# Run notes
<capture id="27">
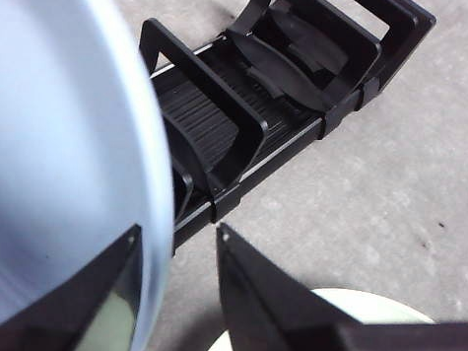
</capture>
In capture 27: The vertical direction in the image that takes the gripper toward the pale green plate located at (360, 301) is down.
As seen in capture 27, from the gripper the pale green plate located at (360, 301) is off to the right.
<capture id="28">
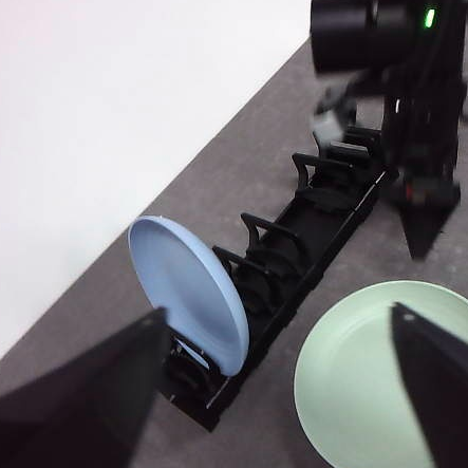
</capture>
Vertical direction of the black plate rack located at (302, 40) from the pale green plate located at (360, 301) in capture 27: up
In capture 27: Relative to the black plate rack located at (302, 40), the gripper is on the left.
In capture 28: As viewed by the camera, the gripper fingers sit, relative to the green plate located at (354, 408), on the left.
